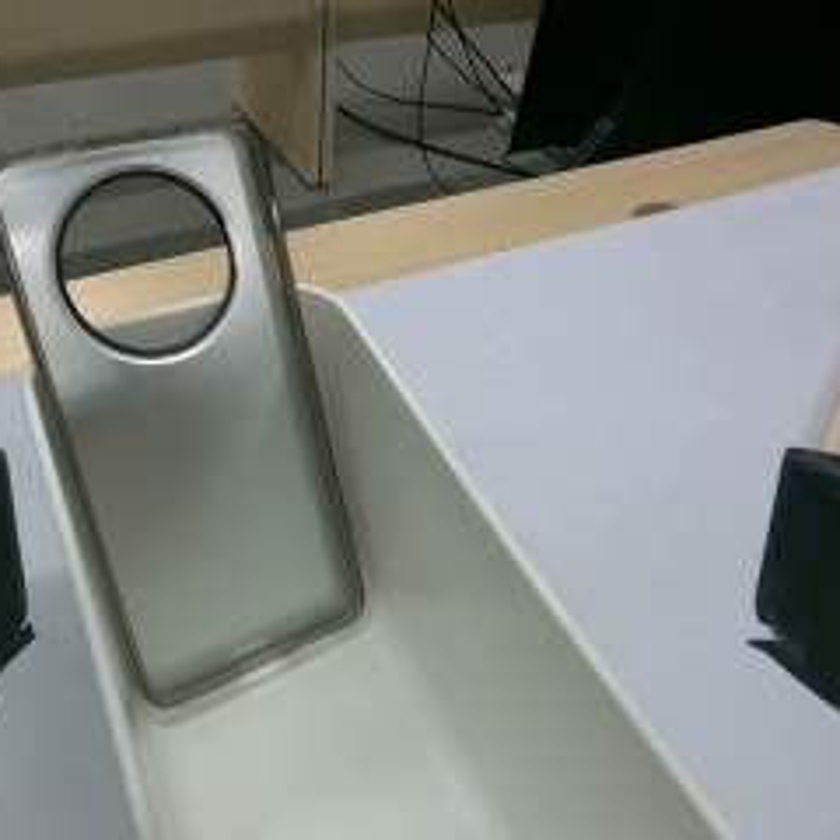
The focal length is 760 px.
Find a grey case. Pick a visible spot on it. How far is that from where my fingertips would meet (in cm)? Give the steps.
Where the fingertips would meet: at (392, 470), depth ≈ 11.4 cm
Grey case: at (183, 421), depth ≈ 22.9 cm
Forward = object depth − fingertip depth = 22.9 − 11.4 = 11.5 cm
Right of the fingertips ≈ -5.3 cm
Down from the fingertips ≈ -0.7 cm
Total distance = √(forward² + right² + down²) = √(11.5² + (-5.3)² + (-0.7)²) = 12.7 cm
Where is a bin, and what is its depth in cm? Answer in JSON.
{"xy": [463, 526], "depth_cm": 19.1}
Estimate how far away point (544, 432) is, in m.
0.334
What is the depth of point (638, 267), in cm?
43.0
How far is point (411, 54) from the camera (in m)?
2.340
